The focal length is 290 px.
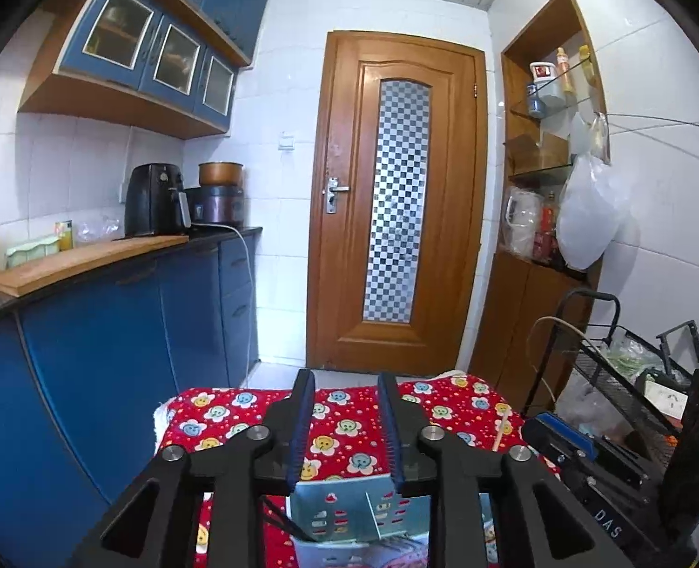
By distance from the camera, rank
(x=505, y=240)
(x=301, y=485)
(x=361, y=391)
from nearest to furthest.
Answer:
(x=301, y=485) < (x=361, y=391) < (x=505, y=240)

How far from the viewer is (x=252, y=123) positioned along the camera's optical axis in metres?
1.303

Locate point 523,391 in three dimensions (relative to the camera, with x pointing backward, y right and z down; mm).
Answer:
(-829, 618, 368)

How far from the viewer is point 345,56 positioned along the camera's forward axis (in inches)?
45.99

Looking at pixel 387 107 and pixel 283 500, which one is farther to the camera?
pixel 387 107

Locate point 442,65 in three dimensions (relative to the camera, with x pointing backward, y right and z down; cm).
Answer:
(-114.9, 49.2, -117.9)

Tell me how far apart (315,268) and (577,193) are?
1200 millimetres

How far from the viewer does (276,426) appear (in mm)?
80

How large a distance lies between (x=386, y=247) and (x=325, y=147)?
59.3 centimetres

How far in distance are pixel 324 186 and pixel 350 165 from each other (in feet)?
0.538

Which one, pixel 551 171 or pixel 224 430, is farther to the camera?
pixel 551 171

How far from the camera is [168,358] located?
0.755 metres

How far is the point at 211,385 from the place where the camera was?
1.041 metres

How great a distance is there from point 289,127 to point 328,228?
1.897 feet

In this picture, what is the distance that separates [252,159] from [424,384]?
1359mm

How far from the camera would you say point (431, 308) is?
1473mm

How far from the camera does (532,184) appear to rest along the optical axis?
1.031 m

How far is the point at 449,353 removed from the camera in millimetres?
1519

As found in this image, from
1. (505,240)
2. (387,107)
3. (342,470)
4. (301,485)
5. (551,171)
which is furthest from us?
(387,107)

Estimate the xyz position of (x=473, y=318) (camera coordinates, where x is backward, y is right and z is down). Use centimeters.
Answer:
(-144.7, 67.3, 17.8)

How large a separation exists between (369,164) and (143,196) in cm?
101.6

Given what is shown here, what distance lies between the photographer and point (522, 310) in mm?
942
